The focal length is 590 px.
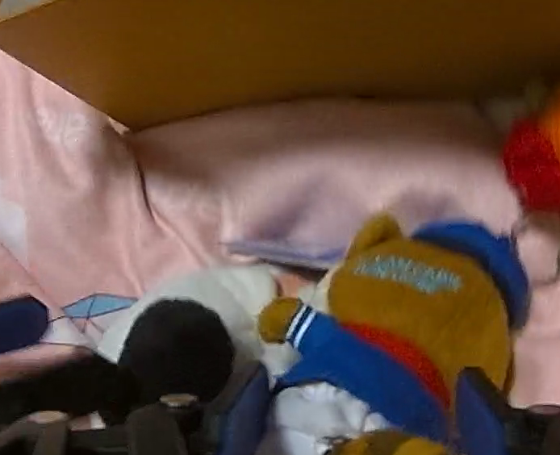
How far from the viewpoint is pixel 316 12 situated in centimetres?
19.2

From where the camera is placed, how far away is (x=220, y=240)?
0.889 ft

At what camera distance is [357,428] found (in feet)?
0.414

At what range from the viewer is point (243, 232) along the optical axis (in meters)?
0.267

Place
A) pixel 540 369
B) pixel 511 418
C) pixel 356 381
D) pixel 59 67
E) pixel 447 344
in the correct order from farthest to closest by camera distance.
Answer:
pixel 59 67
pixel 540 369
pixel 447 344
pixel 356 381
pixel 511 418

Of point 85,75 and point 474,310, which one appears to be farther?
point 85,75

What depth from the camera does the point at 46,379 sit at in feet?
0.512

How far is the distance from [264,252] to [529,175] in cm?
11.3

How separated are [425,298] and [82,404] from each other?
0.333 ft

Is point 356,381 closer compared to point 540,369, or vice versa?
point 356,381

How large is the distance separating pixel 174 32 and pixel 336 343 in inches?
5.35

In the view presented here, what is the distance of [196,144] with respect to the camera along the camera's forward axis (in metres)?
0.285

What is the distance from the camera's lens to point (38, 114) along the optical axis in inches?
12.46

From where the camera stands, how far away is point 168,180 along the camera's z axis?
0.949ft

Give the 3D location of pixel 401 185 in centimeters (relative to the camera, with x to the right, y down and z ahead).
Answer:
(4.6, -1.6, 22.9)

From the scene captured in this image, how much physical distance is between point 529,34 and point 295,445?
14.9cm

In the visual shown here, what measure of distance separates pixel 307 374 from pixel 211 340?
43 millimetres

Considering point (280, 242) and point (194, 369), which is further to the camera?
point (280, 242)

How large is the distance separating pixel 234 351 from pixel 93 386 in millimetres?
42

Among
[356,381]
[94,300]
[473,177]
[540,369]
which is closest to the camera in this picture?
[356,381]

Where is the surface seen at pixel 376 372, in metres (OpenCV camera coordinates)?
(0.021, 0.032, 0.131)

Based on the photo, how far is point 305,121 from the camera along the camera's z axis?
25.4cm

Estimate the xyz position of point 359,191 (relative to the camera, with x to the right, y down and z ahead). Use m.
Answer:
(0.031, -0.014, 0.236)
